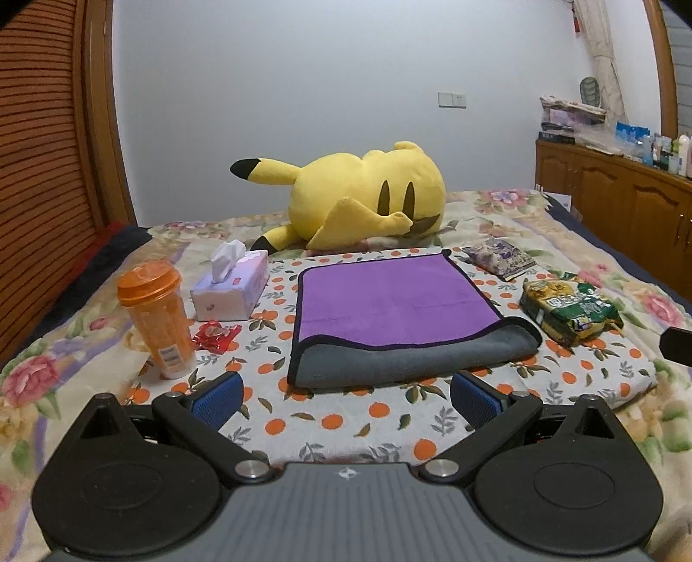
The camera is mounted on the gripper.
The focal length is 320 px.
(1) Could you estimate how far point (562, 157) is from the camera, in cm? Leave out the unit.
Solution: 141.6
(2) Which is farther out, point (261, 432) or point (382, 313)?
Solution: point (382, 313)
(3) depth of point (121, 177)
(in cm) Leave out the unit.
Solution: 145.9
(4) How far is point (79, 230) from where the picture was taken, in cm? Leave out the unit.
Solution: 64.5
